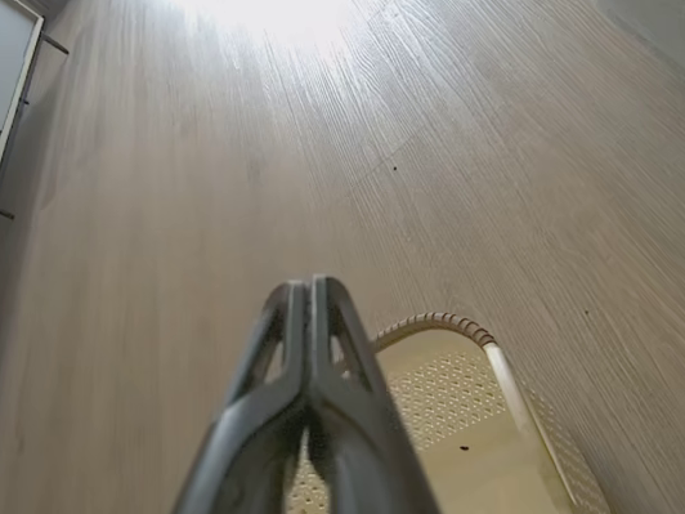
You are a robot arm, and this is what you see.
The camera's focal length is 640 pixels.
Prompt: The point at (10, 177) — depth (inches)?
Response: 86.7 inches from the camera.

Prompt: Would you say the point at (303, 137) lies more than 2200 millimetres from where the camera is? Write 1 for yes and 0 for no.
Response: 0

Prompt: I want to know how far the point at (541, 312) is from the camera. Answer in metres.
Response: 0.575 metres or so.

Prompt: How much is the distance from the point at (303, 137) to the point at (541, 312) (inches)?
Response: About 20.2 inches.

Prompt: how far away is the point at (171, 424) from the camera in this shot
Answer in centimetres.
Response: The camera is 88.5 centimetres from the point at (171, 424).

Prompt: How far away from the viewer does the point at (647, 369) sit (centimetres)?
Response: 50.0 centimetres or so.

